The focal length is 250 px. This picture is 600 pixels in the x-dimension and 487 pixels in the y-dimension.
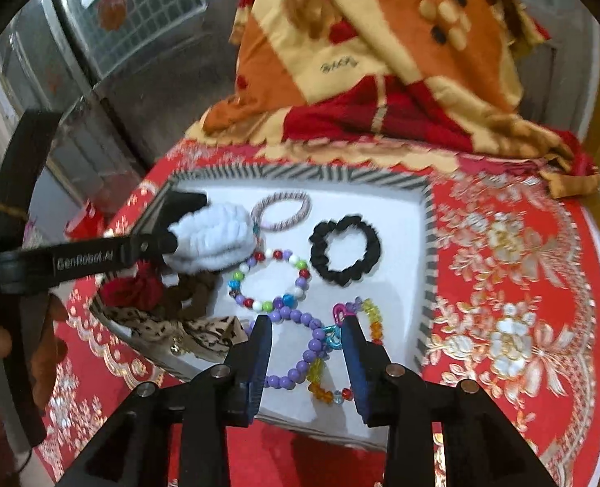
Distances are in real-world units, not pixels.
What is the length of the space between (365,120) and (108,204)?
85.29 inches

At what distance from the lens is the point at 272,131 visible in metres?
0.359

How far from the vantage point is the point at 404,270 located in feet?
0.661

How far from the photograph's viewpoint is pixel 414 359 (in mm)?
142

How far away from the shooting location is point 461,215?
0.224 m

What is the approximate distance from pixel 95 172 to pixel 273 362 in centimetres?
186.4

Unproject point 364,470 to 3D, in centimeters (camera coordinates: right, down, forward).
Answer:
(4.5, 15.6, 11.7)

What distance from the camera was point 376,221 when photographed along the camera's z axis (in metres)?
0.238

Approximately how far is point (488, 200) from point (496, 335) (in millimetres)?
156

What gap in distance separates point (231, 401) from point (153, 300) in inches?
7.90

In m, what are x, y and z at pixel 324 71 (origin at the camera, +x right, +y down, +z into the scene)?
(0.040, -0.286, 0.346)

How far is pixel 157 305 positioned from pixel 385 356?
0.220m

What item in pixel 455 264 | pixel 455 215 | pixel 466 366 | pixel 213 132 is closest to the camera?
pixel 466 366

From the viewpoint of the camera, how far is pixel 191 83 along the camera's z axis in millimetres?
628

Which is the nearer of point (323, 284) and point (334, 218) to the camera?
point (323, 284)

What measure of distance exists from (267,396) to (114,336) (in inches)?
8.25

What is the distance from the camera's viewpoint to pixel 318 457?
0.427 ft

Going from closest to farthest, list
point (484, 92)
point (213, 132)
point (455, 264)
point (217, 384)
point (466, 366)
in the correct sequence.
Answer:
point (217, 384) → point (466, 366) → point (455, 264) → point (484, 92) → point (213, 132)

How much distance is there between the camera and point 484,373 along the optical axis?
135 millimetres

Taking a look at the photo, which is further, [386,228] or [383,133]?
[383,133]

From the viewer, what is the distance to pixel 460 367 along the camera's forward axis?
0.476ft

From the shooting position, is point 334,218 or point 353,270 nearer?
point 353,270

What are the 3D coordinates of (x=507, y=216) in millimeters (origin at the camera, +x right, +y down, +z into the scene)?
(229, -35, 208)
